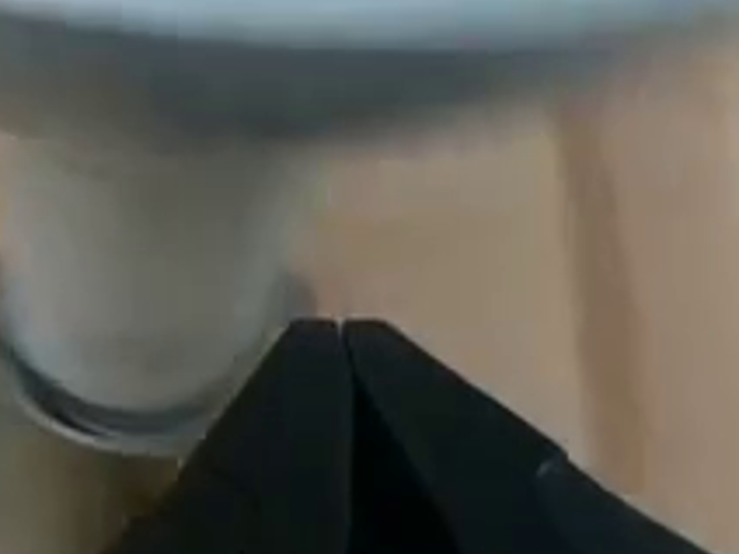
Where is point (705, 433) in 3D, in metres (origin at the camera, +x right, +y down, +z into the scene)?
(0.065, 0.030, 0.233)

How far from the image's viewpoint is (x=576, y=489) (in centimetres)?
7.5

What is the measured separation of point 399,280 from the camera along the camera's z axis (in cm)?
24.2

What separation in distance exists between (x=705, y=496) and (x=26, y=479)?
0.13m

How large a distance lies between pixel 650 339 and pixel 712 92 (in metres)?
0.09

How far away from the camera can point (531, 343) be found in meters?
0.24

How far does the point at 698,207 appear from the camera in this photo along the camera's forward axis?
27.0 centimetres

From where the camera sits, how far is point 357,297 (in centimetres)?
23.7

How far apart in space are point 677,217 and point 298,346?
18.4 cm

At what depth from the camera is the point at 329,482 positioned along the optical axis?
74mm

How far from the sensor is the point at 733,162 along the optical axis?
28.1cm

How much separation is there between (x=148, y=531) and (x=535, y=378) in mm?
173

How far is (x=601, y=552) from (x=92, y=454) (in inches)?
6.02

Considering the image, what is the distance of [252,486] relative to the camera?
7.2 cm

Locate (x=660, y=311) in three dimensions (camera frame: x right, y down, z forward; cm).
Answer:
(6.1, 0.7, 24.9)

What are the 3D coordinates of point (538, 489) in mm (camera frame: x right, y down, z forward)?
(10, 13, 74)

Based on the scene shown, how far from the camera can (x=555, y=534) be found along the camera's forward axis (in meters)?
0.07
